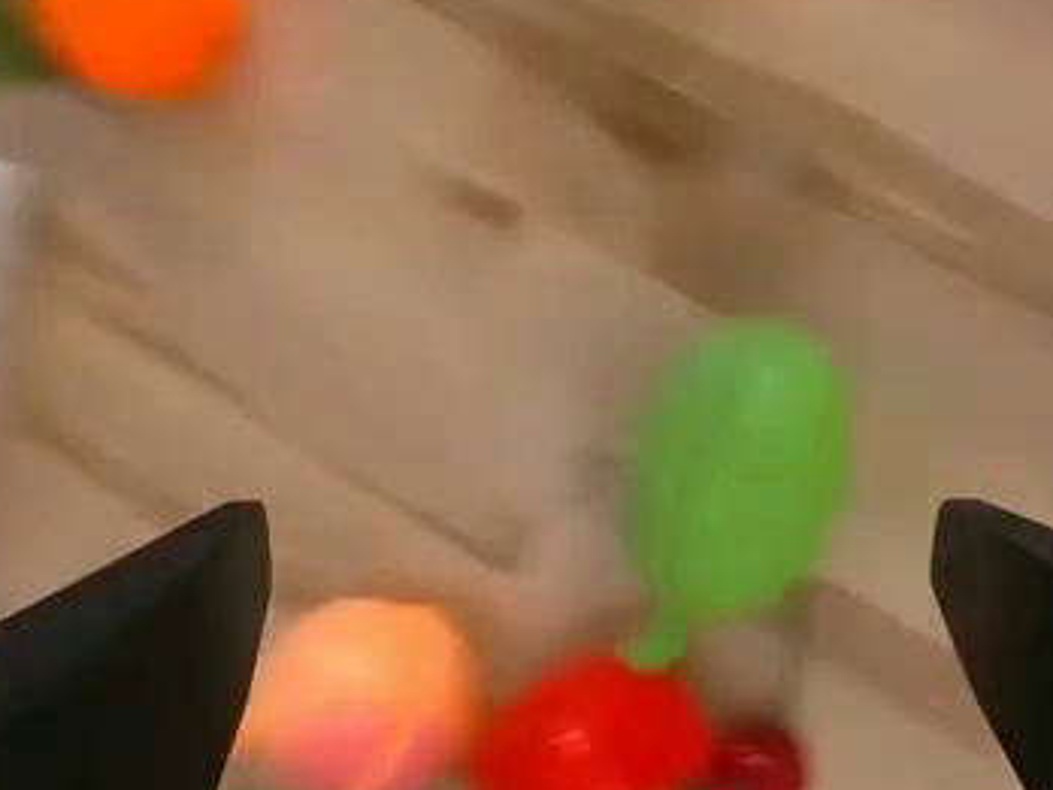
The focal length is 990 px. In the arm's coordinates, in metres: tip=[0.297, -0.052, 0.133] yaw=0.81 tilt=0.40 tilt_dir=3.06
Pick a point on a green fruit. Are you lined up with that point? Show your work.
Green fruit: at (739, 455)
Spot straight below the gripper: (713, 437)
Error right in the image ≈ 0.006 m
Error up in the image ≈ -0.004 m
Image right, in the arm's axes = (cos(yaw), sin(yaw)) = (cos(0.81), sin(0.81)) = (0.689, 0.724)
Image up, in the arm's axes = (-sin(yaw), cos(yaw)) = (-0.724, 0.689)
Move = error right × image right + error up × image up = 0.006 × (0.689, 0.724) + (-0.004) × (-0.724, 0.689) = (0.007, 0.002) m
Goal = tip + move = (0.297, -0.052) + (0.007, 0.002) = (0.304, -0.050) m
Length of the move = √(0.007² + 0.002²) = 0.007 m
Lined up (within 0.02 m)? 0.007 < 0.02, so yes
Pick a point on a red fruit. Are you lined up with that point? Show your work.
Red fruit: at (761, 755)
Spot straight below the gripper: (713, 437)
Error right in the image ≈ 0.010 m
Error up in the image ≈ -0.079 m
Image right, in the arm's axes = (cos(yaw), sin(yaw)) = (cos(0.81), sin(0.81)) = (0.689, 0.724)
Image up, in the arm's axes = (-sin(yaw), cos(yaw)) = (-0.724, 0.689)
Move = error right × image right + error up × image up = 0.010 × (0.689, 0.724) + (-0.079) × (-0.724, 0.689) = (0.064, -0.047) m
Goal = tip + move = (0.297, -0.052) + (0.064, -0.047) = (0.361, -0.099) m
Length of the move = √(0.064² + (-0.047)²) = 0.079 m
Lined up (within 0.02 m)? 0.079 ≥ 0.02, so no
